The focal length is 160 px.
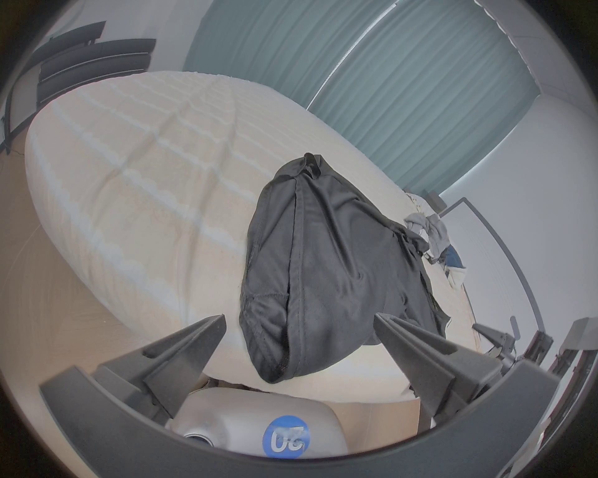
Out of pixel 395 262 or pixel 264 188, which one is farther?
pixel 395 262

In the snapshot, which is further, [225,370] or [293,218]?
[293,218]

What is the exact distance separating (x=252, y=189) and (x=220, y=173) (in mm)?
49

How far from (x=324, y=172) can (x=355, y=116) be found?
139.9 cm

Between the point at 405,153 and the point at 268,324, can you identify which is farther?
the point at 405,153

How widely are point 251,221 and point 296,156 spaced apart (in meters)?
0.255

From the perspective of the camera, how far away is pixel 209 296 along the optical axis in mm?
116

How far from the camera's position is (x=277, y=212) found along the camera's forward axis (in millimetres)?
200

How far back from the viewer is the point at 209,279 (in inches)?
4.83

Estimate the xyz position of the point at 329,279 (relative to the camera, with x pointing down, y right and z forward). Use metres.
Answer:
(0.048, 0.036, 0.186)

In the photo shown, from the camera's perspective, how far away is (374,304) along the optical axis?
0.632ft

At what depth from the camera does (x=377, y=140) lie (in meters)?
1.311

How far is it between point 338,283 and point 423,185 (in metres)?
1.969

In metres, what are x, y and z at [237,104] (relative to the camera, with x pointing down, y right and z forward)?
(-0.399, -0.180, 0.373)

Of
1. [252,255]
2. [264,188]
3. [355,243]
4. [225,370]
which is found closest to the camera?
[225,370]

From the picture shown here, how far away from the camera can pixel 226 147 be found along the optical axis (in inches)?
8.89

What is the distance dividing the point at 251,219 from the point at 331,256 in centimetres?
11.2

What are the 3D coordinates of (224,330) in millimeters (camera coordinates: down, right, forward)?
(61, -49, 92)

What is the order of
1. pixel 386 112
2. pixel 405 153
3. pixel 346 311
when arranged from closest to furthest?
1. pixel 346 311
2. pixel 386 112
3. pixel 405 153

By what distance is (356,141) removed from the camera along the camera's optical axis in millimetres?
1373

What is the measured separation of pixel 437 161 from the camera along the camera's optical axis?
125.0 cm

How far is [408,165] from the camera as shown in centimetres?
137.8

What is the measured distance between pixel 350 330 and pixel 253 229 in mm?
152
